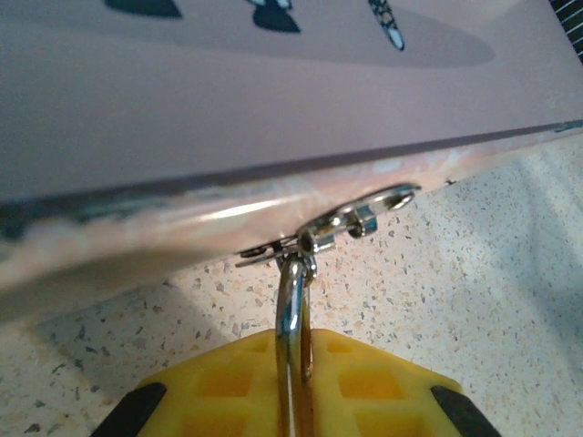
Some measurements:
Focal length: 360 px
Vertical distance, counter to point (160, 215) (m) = 0.08
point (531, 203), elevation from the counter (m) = 0.00
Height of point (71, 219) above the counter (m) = 0.08
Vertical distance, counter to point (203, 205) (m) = 0.08
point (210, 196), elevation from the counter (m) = 0.08
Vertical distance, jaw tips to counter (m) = 0.03
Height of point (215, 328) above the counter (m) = 0.00
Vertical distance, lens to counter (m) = 0.11
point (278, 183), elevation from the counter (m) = 0.08
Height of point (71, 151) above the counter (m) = 0.08
